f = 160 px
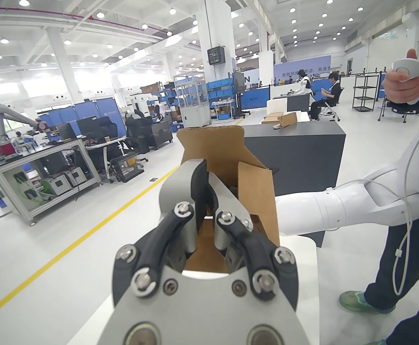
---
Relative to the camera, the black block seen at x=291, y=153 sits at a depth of 1.01 m.
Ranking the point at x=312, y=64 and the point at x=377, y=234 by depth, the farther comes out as the point at x=312, y=64.
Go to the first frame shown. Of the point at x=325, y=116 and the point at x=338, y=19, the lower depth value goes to the point at x=325, y=116.
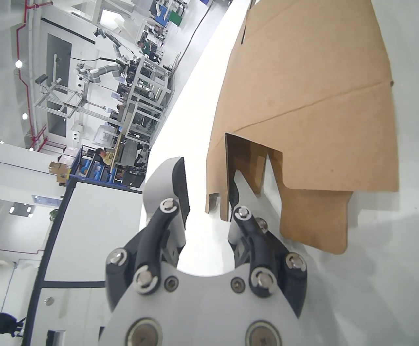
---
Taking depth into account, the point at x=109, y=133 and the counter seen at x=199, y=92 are 4.58 m apart.
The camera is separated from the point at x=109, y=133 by 4.02 m.
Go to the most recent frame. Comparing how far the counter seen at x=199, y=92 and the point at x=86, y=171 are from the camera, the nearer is the counter seen at x=199, y=92.
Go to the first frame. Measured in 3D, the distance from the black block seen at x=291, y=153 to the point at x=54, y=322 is 2.04 m.
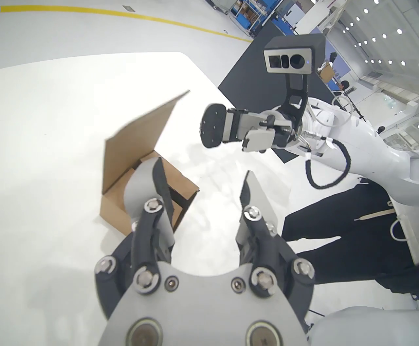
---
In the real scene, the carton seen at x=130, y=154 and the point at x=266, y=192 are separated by 0.39 m, point to point.
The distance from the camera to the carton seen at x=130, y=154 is 0.14 m.
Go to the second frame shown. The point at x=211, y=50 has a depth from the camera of 0.30 m.
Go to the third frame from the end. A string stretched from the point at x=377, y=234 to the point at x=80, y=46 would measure 9.23 m.
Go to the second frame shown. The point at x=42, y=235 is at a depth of 4.70 m.
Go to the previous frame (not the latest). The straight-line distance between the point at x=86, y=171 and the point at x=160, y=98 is 3.60 m.
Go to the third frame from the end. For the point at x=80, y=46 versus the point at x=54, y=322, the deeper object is the point at x=80, y=46.
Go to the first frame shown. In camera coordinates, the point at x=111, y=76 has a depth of 6.42 m.
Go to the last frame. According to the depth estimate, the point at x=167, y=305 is 0.05 m from the camera.
